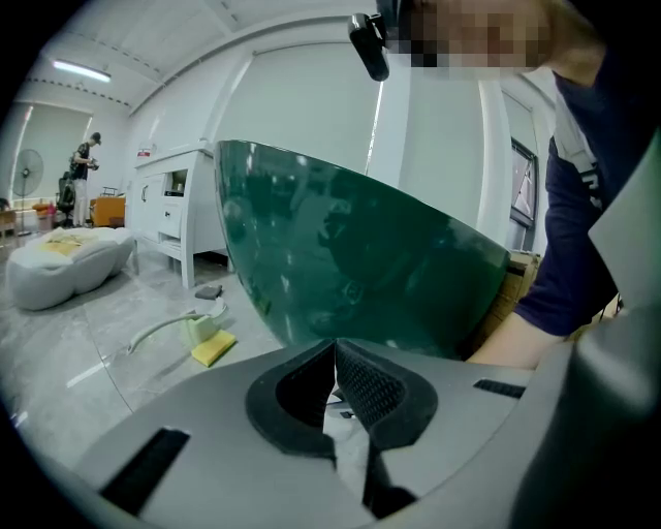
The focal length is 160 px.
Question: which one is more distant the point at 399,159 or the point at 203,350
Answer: The point at 399,159.

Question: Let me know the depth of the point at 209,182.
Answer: 68.1 cm.

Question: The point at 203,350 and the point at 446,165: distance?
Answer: 168.7 cm.

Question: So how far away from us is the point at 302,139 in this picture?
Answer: 101.2 cm.

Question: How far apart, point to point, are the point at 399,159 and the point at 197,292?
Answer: 139.9 cm.

